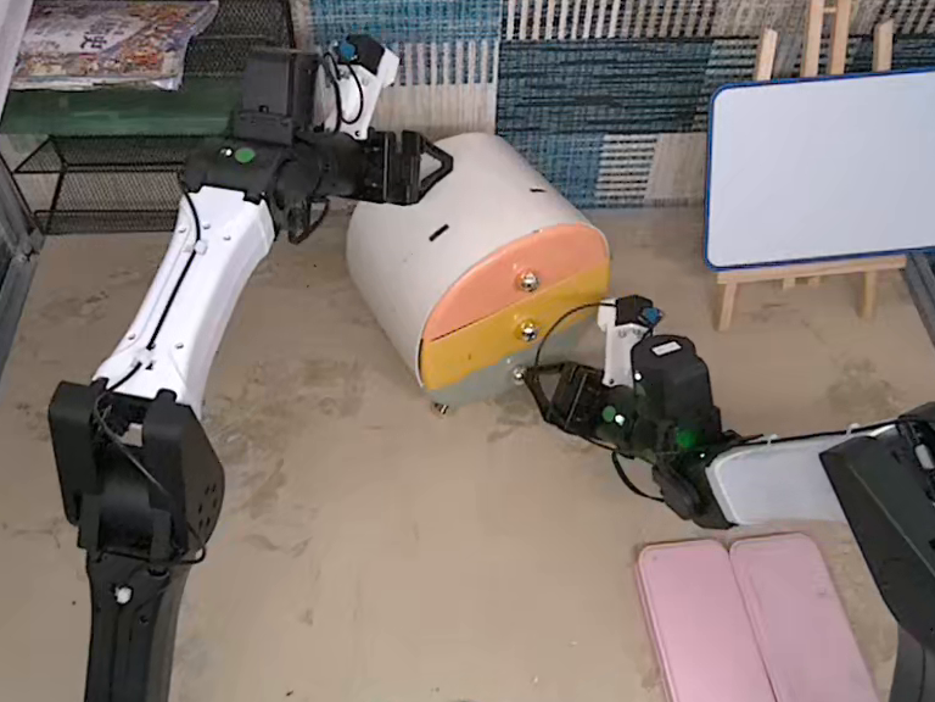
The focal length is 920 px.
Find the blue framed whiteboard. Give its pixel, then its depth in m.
(862, 161), 1.024 m
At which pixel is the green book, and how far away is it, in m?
(82, 112), 0.952 m
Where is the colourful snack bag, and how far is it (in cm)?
(67, 43), 85.7 cm
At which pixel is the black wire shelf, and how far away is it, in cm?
(76, 183), 120.5 cm
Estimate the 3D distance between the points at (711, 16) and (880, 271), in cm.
35.7
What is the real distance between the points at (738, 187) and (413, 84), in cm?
40.0
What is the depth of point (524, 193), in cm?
91.2
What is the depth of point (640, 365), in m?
0.80
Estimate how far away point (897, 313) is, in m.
1.13
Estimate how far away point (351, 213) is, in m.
0.96
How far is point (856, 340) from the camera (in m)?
1.11
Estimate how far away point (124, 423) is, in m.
0.63
